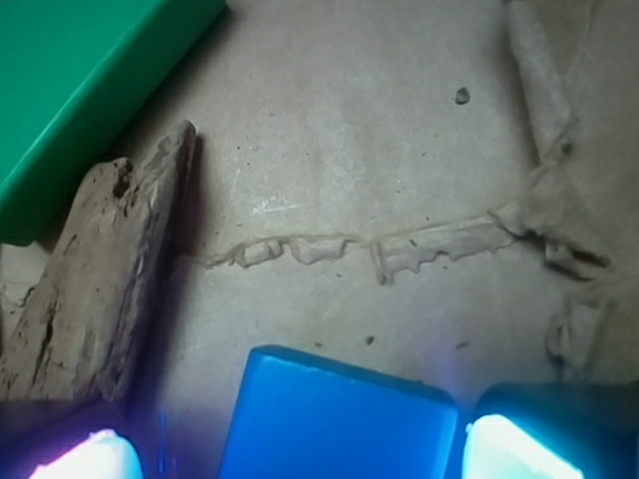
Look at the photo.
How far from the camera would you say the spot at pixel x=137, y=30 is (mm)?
67 mm
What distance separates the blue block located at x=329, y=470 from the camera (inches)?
2.1 in
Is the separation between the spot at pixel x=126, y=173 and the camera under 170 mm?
Yes
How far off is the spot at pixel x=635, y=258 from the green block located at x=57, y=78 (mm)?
94 mm
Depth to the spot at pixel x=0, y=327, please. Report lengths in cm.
7.7 cm
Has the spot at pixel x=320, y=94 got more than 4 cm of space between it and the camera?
Yes
